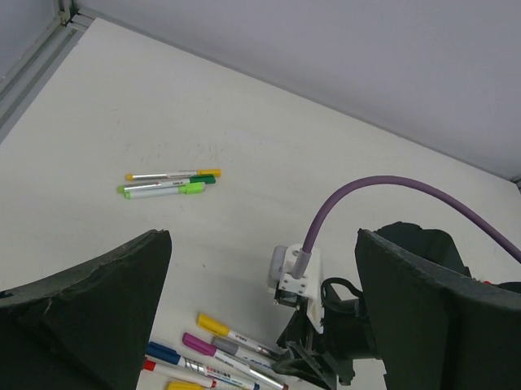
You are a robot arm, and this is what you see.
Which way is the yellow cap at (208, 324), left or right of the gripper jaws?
left
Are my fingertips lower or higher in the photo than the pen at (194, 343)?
higher
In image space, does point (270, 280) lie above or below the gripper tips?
below
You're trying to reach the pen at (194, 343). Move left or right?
left
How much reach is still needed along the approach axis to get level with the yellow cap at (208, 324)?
45 millimeters
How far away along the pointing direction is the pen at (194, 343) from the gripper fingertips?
23 millimeters
